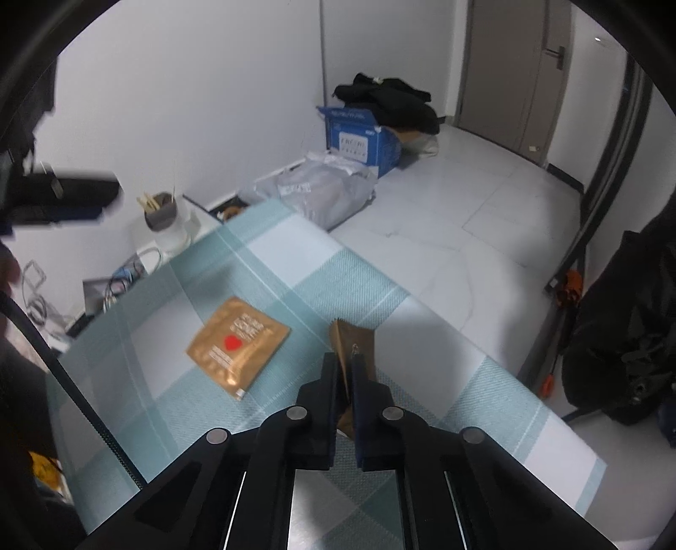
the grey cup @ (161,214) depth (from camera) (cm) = 59.0
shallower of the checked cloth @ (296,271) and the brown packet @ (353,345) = brown packet
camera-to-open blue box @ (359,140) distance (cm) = 99.9
